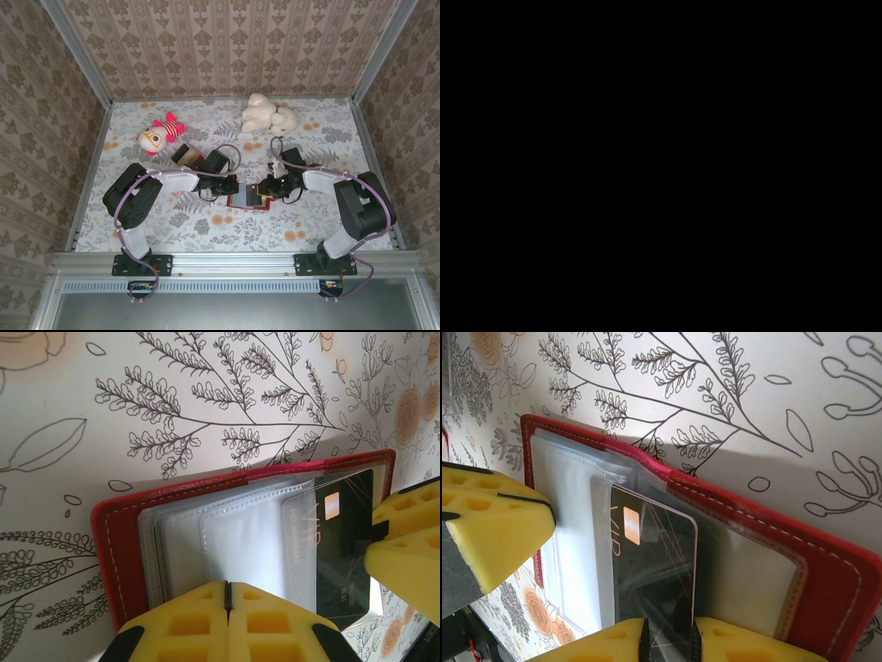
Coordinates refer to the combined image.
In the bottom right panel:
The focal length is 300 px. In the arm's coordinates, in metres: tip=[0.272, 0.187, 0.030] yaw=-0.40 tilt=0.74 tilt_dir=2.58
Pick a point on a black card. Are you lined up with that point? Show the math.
Black card: pixel (656, 556)
Where the gripper would land if lowered straight down: (677, 625)
Offset right in the picture ≈ -0.008 m
Offset up in the picture ≈ 0.022 m
Picture right, in the arm's axes = (cos(yaw), sin(yaw)) = (cos(-0.40), sin(-0.40)) = (0.921, -0.389)
Picture up, in the arm's axes = (-sin(yaw), cos(yaw)) = (0.389, 0.921)
Move = offset right × picture right + offset up × picture up = -0.008 × (0.921, -0.389) + 0.022 × (0.389, 0.921) = (0.001, 0.023) m
Target = tip + move = (0.272, 0.187) + (0.001, 0.023) = (0.273, 0.210) m
Distance to move = √(0.001² + 0.023²) = 0.023 m
Lined up (within 0.02 m)? 0.023 ≥ 0.02, so no
